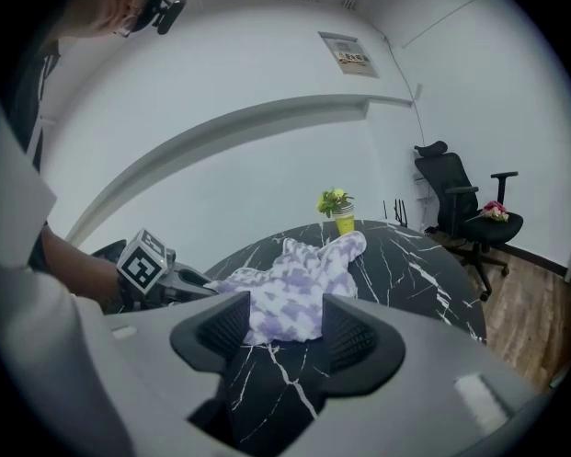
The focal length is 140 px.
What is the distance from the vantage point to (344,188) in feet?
3.334

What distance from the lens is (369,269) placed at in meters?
0.270

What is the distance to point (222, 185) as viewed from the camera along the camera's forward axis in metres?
0.866

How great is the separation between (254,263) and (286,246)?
0.144 metres

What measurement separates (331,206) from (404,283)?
291 mm

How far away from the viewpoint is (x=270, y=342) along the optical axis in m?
0.186

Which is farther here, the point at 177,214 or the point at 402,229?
the point at 177,214

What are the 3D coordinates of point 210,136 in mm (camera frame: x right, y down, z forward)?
(-512, -621, 771)

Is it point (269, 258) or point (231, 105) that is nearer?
point (269, 258)

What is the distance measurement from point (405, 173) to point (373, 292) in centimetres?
139.4

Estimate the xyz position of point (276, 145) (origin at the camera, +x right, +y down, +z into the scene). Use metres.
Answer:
(-0.064, -0.565, 0.862)

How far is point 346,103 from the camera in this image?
0.829 metres

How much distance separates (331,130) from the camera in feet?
2.921

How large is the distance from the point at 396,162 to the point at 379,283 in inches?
51.34

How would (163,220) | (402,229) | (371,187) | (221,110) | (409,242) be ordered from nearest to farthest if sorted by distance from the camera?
(409,242) → (402,229) → (221,110) → (163,220) → (371,187)

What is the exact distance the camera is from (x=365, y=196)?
1.064m

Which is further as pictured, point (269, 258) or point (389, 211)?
point (389, 211)

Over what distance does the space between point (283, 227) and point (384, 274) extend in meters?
0.801

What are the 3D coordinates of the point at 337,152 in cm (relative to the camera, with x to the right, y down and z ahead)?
(39.8, -58.2, 93.9)

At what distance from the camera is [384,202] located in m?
1.087

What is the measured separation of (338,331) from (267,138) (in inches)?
40.73

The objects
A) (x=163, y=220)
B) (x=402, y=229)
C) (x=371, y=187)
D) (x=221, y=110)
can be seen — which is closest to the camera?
(x=402, y=229)

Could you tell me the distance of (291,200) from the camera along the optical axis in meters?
0.970
